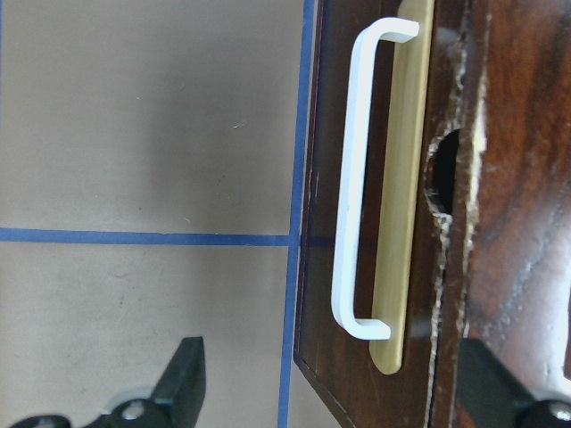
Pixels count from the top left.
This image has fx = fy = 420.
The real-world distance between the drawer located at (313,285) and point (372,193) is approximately 132 millimeters.
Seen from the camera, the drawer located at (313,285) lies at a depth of 355 millimeters.
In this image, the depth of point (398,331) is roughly 220 millimeters.
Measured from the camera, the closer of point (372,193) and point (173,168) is point (372,193).
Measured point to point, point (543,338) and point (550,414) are 127 millimeters apart.
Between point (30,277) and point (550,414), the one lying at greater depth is point (30,277).
